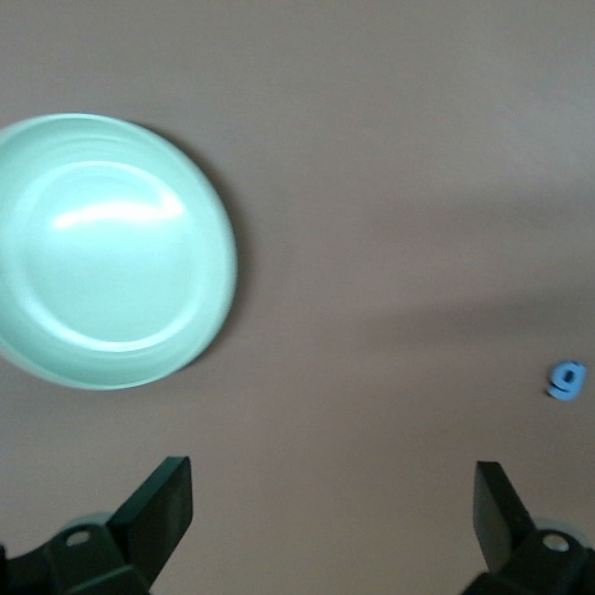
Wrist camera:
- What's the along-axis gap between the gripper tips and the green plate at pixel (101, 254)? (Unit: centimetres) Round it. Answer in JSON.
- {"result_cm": 21}
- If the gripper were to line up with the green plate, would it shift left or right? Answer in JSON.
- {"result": "left"}
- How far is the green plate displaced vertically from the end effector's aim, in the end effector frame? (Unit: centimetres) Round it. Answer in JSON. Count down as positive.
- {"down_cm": -8}
